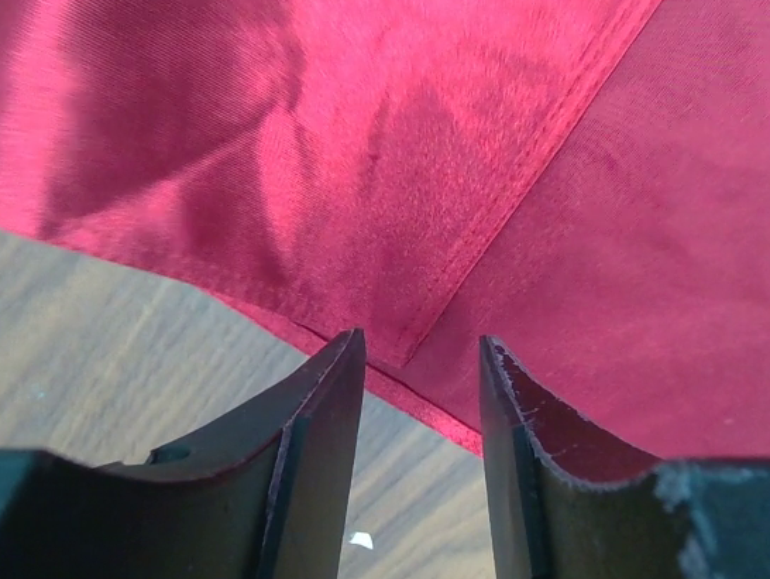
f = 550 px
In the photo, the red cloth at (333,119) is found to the left of the gripper.
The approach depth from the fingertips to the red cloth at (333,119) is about 4.5 centimetres.
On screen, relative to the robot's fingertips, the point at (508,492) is lower.
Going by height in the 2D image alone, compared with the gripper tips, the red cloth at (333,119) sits higher.
